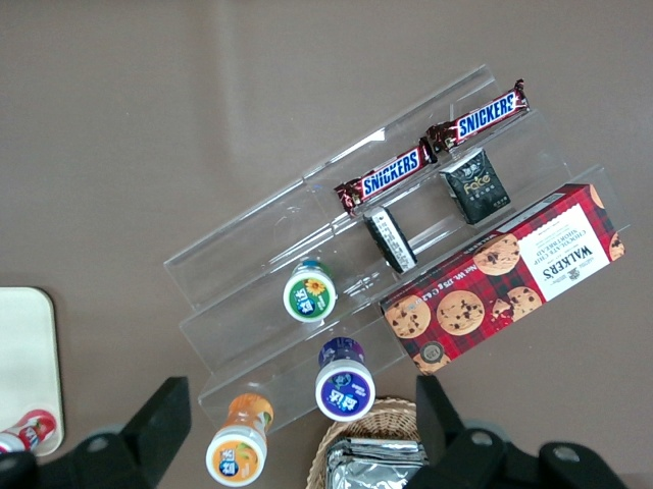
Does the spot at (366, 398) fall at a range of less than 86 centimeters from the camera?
Yes
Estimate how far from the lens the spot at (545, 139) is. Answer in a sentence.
From where the picture was taken, the spot at (545, 139) is about 56.0 centimeters away.
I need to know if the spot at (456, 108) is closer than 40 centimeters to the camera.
No
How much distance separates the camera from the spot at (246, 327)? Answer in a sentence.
The estimated depth of the spot at (246, 327) from the camera is 58.5 centimeters.
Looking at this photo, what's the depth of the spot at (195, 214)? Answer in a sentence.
The spot at (195, 214) appears at a camera distance of 56.6 centimeters.
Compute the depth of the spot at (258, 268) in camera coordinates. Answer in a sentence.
In this image, the depth of the spot at (258, 268) is roughly 57.5 centimeters.
